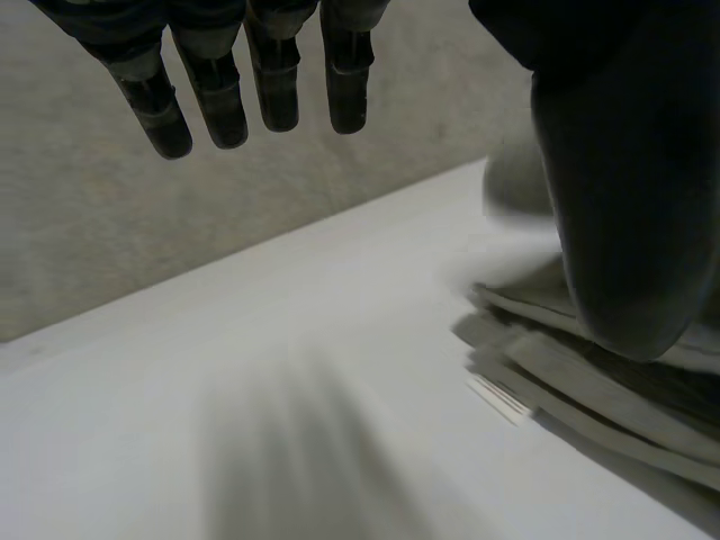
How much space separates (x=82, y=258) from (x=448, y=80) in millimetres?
613

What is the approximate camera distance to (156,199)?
0.608 m

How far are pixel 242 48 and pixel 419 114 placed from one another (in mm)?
289

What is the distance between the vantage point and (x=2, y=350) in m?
0.565

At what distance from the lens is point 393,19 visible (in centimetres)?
66.1

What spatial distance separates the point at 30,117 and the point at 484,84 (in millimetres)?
663

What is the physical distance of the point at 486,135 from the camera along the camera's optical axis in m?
0.782

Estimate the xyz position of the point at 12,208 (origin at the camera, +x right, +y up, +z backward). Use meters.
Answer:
(-0.436, 0.082, -0.548)

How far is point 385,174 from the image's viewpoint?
729 millimetres

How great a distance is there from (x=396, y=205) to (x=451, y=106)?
0.209 metres

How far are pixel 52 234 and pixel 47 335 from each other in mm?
132

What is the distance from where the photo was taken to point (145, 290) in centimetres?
61.5

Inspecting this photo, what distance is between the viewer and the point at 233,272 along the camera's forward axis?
0.600 m

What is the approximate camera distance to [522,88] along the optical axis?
2.574ft

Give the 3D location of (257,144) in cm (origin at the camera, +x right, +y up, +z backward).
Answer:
(-15.0, 18.7, -63.8)

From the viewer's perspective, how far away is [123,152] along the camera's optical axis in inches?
22.68

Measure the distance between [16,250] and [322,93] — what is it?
0.461 metres

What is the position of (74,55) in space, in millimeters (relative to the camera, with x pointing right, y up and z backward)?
(-346, 264, -528)
